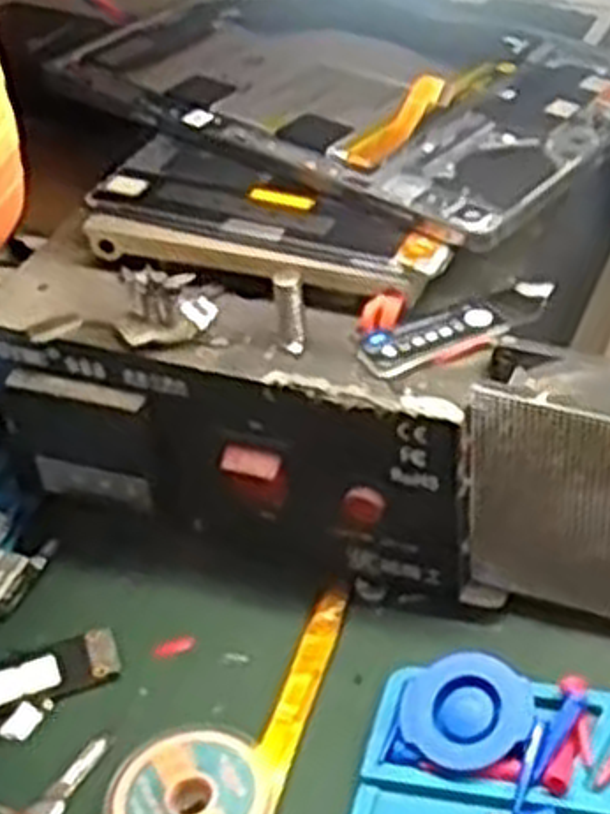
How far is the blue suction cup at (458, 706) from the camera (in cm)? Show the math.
Edges: (396, 713), (535, 713)
Actual span ≈ 4.1 cm
Span in pixels = 535 - 396 = 139 px
Focal length ≈ 1280 px
Depth = focal length × actual span / span in pixels = 1280 × 4.1 / 139 = 37.8 cm
